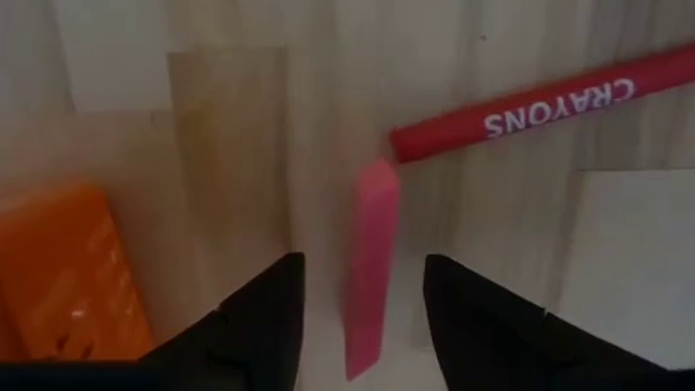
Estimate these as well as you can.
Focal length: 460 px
- is the camera less than 15 cm away from the pink eraser at pixel column 370, row 266
True or false?
- True
- Tell me how far it is between the orange bin at pixel column 13, row 273 and the pink eraser at pixel column 370, row 266.
- 7.5 cm
- What's the depth to the red crayon at pixel column 583, row 92?
- 10.1 cm
- I need to know: is the orange bin at pixel column 13, row 273 over 10 cm from the camera? True or false?
- False
- Check: pixel column 673, row 266 nearer than 6 cm to camera? True or false?
- False
- How far does the camera sit from pixel column 474, row 166?
- 11.0 cm
- What distance separates pixel column 232, row 33 from the camera?
- 9.8 cm
- Camera-to-pixel column 33, row 76 range?
- 9.9 cm
